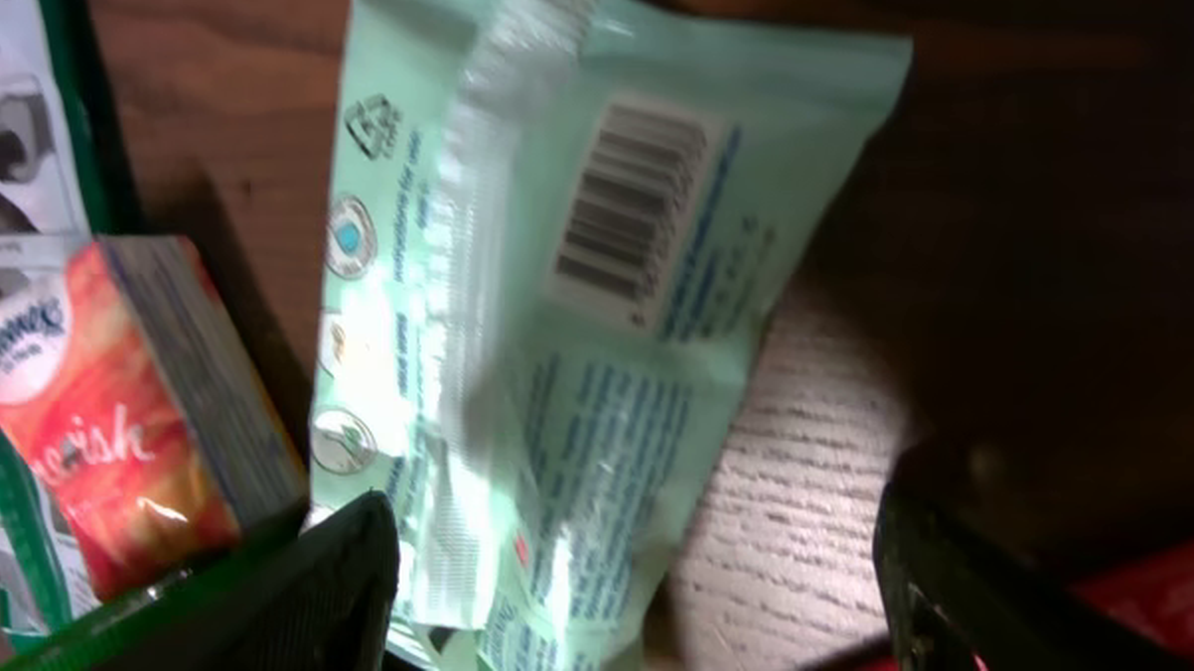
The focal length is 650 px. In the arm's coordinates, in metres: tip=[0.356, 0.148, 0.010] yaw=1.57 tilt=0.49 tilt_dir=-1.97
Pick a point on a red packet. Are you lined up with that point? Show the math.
Red packet: at (136, 411)
Where the gripper would land: (624, 547)
Offset right in the image: about -0.113 m
Offset up in the image: about 0.002 m
Image right, in the arm's axes = (cos(yaw), sin(yaw)) = (cos(1.57), sin(1.57)) = (0.001, 1.000)
Image up, in the arm's axes = (-sin(yaw), cos(yaw)) = (-1.000, 0.001)
Move = offset right * image right + offset up * image up = -0.113 * (0.001, 1.000) + 0.002 * (-1.000, 0.001) = (-0.002, -0.113) m
Goal = tip + move = (0.356, 0.148) + (-0.002, -0.113) = (0.354, 0.035) m
Length of the move = sqrt((-0.002)^2 + (-0.113)^2) = 0.113 m
Lined up (within 0.02 m)? 0.113 >= 0.02, so no
